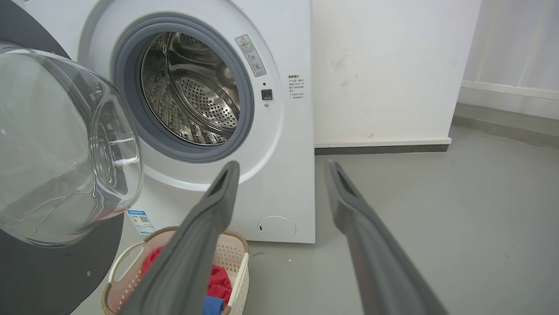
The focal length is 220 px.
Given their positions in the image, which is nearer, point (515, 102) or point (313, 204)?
point (313, 204)

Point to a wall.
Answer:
(384,70)

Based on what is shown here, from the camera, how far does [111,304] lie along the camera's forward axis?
16.96 inches

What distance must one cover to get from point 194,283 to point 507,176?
1.250 meters

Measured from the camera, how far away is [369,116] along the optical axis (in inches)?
40.53

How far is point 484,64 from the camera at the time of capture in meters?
1.197

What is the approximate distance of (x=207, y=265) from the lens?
0.072 meters

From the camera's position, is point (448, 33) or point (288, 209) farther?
point (448, 33)

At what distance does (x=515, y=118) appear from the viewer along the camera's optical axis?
1158mm

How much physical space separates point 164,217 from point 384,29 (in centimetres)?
106.6

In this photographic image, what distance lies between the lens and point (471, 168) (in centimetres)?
92.3

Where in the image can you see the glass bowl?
(66, 144)

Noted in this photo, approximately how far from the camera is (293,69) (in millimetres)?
411

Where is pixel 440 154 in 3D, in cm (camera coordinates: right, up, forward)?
(80.5, 0.4, 104.7)

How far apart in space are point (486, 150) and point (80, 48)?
5.199 feet

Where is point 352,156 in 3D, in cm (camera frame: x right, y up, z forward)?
(38.8, -0.9, 112.1)

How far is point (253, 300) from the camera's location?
553 mm

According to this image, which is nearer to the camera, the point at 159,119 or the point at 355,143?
the point at 159,119

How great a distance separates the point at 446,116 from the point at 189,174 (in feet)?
3.696

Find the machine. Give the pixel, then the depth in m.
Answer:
[288, 183], 0.548 m
